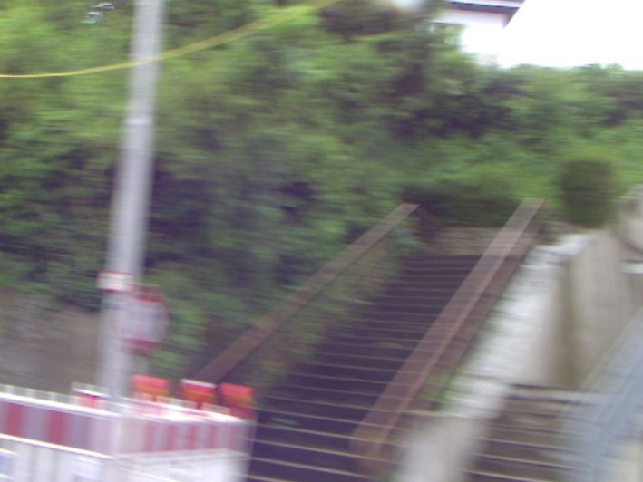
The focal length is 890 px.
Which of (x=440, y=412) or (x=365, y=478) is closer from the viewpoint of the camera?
(x=365, y=478)

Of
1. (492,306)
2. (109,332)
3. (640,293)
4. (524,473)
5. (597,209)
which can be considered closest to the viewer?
(524,473)

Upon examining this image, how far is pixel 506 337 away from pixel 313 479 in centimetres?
410

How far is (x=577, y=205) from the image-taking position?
1675 centimetres

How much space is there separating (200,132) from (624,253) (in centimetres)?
993

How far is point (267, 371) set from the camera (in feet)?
37.6

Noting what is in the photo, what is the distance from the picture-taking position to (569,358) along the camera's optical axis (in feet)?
48.0

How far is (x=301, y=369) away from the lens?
1198 cm

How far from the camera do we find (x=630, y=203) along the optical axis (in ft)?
59.3

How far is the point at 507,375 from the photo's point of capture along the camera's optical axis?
11.1m

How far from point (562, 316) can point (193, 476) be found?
8637mm

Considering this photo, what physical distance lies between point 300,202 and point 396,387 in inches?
135

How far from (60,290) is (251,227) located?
2.53 metres

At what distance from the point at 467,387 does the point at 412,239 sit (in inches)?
245

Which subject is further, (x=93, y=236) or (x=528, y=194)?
(x=528, y=194)

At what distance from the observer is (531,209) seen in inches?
731

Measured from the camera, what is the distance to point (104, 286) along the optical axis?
10071 mm

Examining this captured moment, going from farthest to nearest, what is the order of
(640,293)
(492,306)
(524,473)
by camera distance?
(640,293) > (492,306) > (524,473)

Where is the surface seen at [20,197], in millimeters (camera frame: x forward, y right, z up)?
(10842, -3755, 536)

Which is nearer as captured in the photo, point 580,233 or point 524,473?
point 524,473

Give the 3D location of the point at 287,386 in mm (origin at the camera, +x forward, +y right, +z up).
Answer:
(11333, -445, -1778)

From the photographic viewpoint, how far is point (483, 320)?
12.6m

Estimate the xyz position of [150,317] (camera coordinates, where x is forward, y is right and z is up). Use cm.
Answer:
(655, -128, -55)
